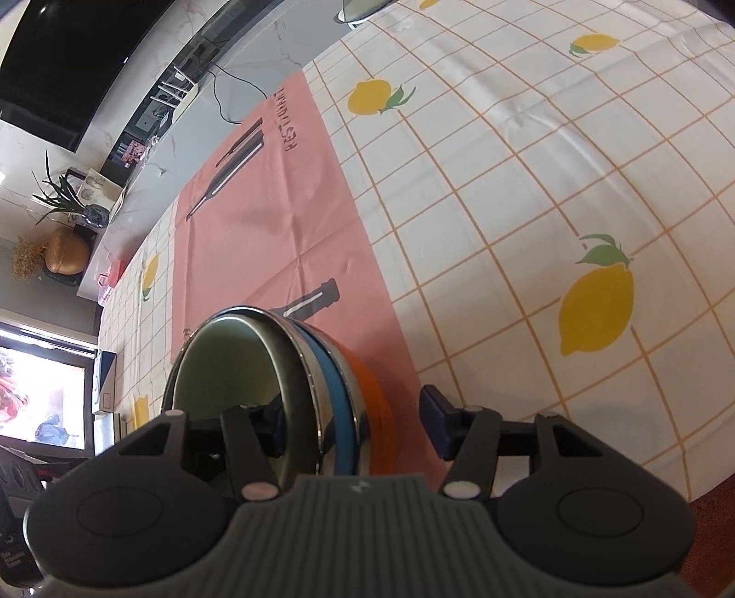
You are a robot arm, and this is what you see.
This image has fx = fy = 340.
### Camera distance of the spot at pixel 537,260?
17.0 centimeters

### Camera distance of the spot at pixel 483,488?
5.7 centimeters

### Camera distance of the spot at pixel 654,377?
11.9 centimeters

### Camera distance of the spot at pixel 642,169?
13.8 centimeters

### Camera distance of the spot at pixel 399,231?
22.8 centimeters

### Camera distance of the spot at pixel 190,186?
48.9 centimeters

